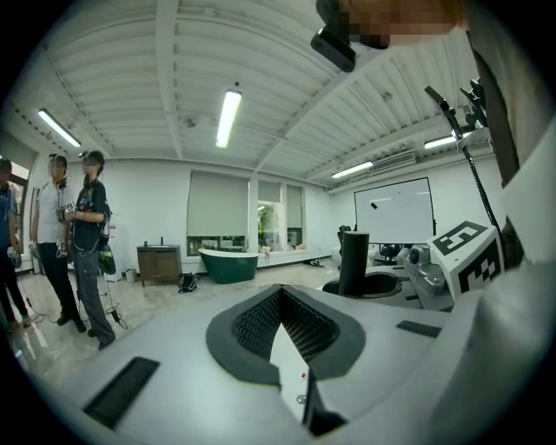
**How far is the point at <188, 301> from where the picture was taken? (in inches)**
60.1

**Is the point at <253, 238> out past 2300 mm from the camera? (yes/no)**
Yes.

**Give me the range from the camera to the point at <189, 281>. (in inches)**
80.4

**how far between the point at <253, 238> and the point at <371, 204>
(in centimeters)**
277.2

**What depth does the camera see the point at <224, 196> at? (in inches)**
124.6

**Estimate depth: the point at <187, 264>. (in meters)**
2.494

